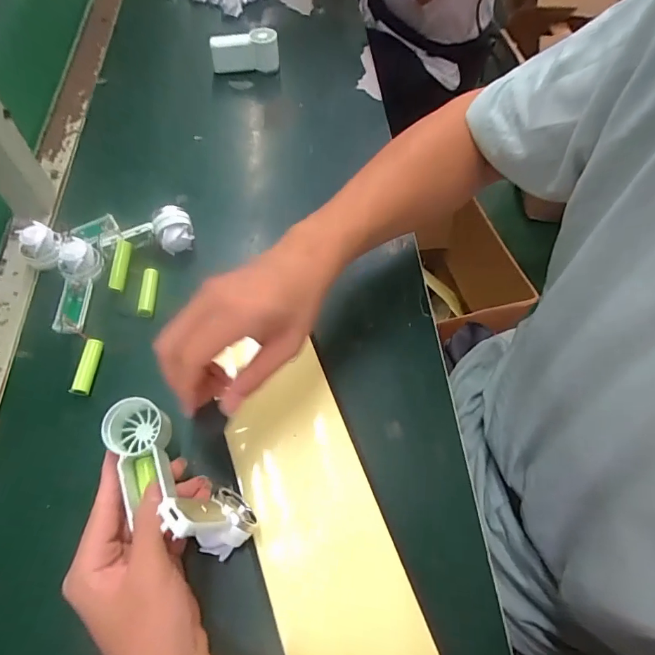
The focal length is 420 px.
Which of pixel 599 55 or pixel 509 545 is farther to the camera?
pixel 509 545

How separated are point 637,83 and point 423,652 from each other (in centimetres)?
37.8

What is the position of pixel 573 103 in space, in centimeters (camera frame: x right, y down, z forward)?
(15.7, -14.2, 28.4)

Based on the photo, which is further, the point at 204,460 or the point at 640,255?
the point at 204,460

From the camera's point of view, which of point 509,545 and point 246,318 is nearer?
point 246,318

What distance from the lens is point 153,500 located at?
274 millimetres

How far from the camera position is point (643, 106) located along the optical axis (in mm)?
238

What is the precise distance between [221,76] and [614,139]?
526 millimetres

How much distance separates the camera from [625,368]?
26.1 cm

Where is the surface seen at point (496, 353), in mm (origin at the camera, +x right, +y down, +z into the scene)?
(199, 32, 503)

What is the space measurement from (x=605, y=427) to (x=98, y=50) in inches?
30.63

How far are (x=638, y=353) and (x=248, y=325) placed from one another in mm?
234

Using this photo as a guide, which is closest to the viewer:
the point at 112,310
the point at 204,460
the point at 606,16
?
the point at 606,16

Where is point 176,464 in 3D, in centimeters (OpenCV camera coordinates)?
(-11.7, 10.6, 31.8)

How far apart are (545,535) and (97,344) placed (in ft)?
1.39

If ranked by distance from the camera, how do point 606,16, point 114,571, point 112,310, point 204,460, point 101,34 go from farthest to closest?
point 101,34
point 112,310
point 204,460
point 606,16
point 114,571

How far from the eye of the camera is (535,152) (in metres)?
0.32

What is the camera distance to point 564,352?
12.44 inches

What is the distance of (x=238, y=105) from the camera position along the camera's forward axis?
57.8 centimetres

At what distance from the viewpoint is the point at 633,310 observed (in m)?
0.26

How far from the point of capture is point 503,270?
1.02 meters

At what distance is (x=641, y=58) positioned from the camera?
0.24 m

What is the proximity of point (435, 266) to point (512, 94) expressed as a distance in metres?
0.83
